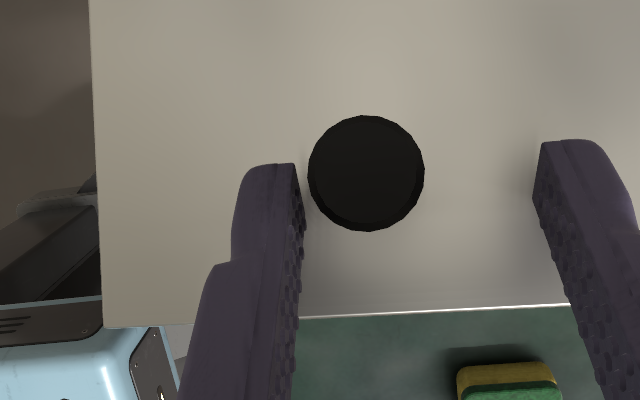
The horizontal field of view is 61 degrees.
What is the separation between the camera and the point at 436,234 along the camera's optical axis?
0.12 metres

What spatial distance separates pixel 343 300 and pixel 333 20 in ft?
0.21

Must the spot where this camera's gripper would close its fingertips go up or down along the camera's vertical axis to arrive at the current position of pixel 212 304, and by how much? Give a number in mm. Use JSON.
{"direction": "down", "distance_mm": 19}

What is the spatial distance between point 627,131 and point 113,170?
0.381 feet

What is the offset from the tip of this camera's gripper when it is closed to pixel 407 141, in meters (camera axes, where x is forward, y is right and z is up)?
(-0.018, 0.020, 0.008)

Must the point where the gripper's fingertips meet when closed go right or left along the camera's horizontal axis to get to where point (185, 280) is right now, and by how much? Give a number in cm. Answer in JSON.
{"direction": "left", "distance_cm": 2.8}

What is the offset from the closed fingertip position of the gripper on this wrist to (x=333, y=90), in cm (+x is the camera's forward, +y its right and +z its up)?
(0.6, 0.7, 2.3)

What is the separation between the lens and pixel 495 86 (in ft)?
0.40

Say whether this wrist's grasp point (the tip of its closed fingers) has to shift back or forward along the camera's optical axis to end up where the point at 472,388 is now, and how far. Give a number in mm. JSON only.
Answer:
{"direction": "forward", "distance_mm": 193}

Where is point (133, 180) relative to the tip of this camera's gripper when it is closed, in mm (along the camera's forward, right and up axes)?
(11, -41, 2)

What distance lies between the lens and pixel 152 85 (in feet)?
0.43

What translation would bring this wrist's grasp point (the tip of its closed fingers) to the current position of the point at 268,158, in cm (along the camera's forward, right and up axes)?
(0.7, -0.8, 0.7)

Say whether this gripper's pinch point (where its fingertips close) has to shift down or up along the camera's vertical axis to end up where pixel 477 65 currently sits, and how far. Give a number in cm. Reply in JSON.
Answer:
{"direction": "up", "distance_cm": 2.8}

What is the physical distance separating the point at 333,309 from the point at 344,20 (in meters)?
0.07

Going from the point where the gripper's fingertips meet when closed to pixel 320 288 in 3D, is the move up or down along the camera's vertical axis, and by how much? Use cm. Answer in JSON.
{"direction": "down", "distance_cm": 2.2}

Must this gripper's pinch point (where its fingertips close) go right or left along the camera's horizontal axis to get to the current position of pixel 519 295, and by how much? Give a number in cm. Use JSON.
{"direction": "right", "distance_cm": 4.7}

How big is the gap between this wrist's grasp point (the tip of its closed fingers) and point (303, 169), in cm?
0.8

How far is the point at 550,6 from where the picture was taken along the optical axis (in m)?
0.12

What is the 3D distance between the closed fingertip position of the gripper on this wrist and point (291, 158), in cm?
1.0

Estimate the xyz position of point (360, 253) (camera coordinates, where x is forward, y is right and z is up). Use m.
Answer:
(0.123, 0.009, -0.012)
